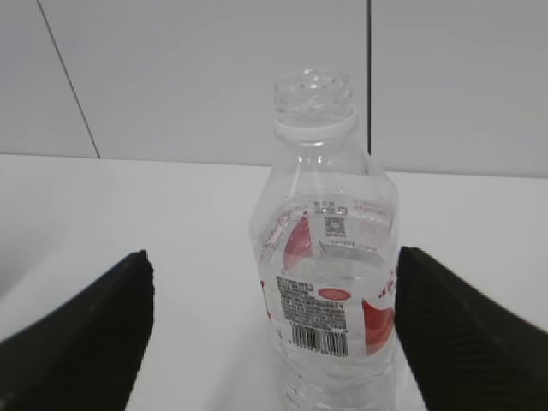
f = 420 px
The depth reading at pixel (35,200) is 54 centimetres.
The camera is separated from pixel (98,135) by 59 centimetres.
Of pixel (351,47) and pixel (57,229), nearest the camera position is pixel (351,47).
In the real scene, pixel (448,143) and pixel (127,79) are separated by 38 centimetres, point to point.
